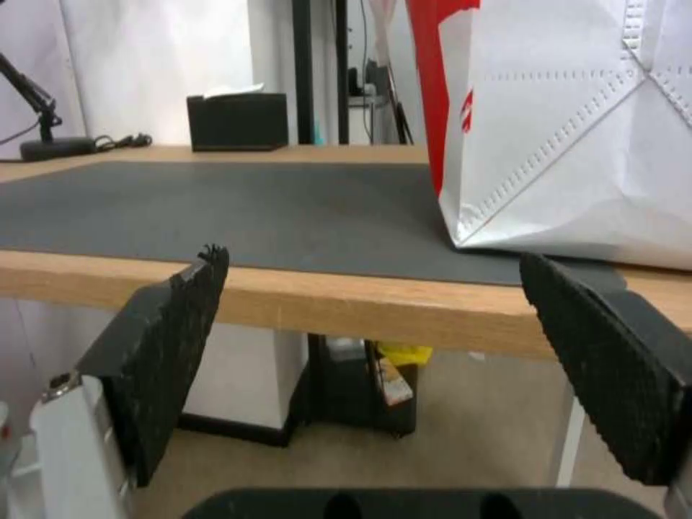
The distance between the lens and the spot at (657, 473) is 7 cm.
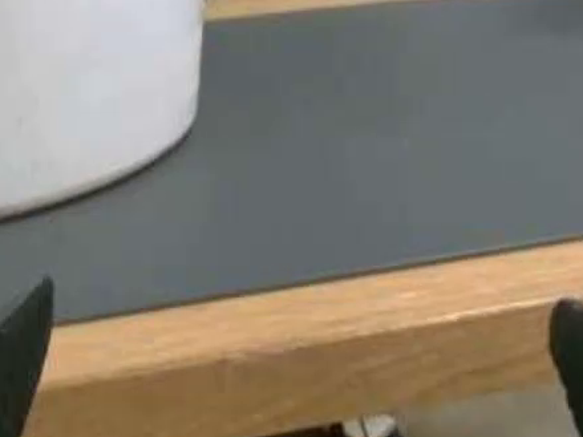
The distance between the lens and the spot at (367, 63) is 40 cm.
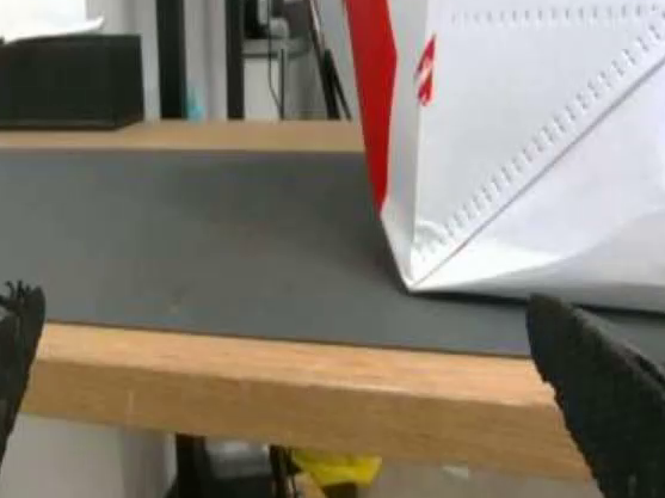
The distance between the lens and the bag at (621, 117) is 24 cm.
